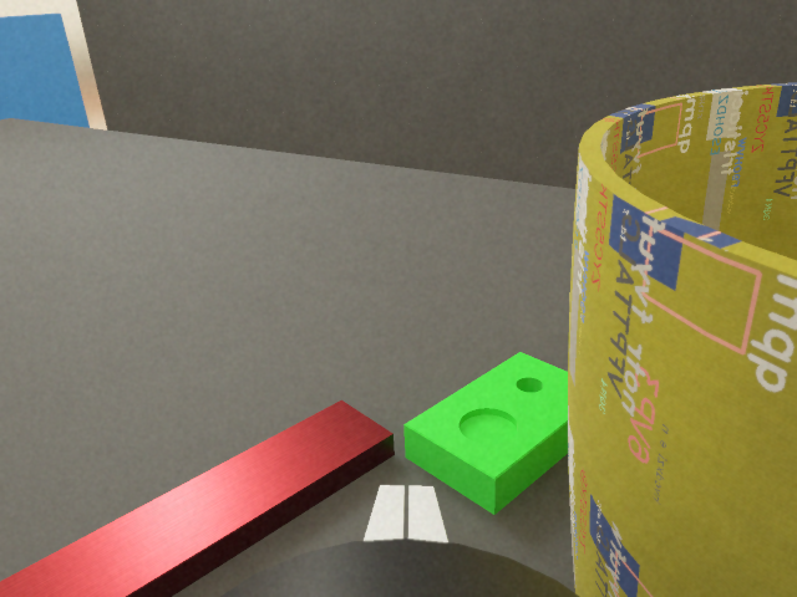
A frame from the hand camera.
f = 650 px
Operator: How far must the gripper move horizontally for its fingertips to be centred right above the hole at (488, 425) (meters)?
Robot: 0.084
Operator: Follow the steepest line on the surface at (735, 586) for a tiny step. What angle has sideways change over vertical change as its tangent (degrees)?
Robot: 2
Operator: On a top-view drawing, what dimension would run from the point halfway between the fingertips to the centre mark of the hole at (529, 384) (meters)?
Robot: 0.116
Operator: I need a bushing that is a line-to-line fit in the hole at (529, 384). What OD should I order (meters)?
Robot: 0.011
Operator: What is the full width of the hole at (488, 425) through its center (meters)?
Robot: 0.022
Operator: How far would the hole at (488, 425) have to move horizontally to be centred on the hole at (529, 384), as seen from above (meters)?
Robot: 0.033
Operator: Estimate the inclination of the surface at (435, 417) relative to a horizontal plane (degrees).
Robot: 0
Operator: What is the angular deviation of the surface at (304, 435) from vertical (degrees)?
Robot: 90
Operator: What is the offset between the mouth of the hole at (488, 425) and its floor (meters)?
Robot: 0.003
